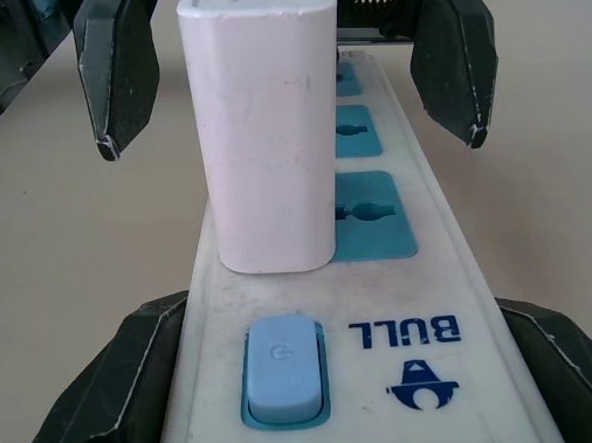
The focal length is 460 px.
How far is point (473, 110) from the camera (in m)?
0.104
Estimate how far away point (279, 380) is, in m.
0.067
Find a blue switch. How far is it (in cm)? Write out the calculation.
Pixel: (282, 367)
Opposite edges: (283, 316), (283, 423)
Size in the image = 423 - 316 = 107 px
True size ≈ 1.7 cm
Distance = focal length · true size / size in the image = 460 · 1.7 / 107 = 7.3 cm
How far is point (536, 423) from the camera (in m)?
0.063
